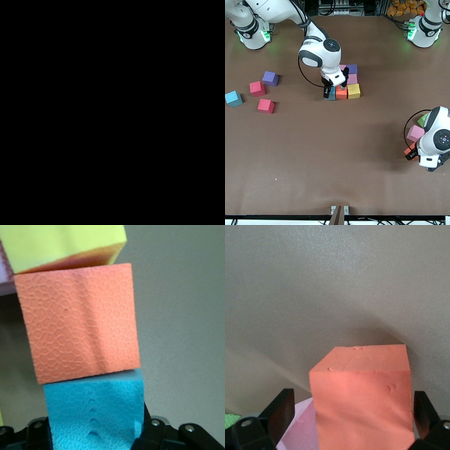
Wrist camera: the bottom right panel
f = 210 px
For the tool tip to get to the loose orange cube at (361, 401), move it 1 centimeter right, 2 centimeters up and 3 centimeters back.
